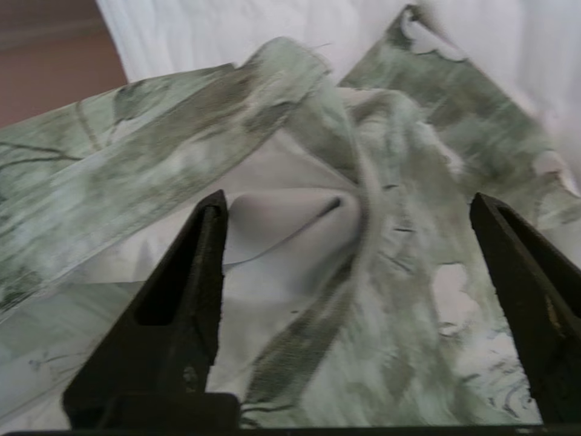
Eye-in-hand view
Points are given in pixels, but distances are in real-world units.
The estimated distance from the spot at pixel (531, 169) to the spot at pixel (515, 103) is 38 mm.
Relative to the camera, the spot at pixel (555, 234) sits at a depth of 221 mm.
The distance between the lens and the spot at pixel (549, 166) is 203 mm.
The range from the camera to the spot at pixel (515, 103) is 207 mm.
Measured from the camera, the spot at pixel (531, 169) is 208 mm away.
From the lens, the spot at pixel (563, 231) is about 218 mm away.
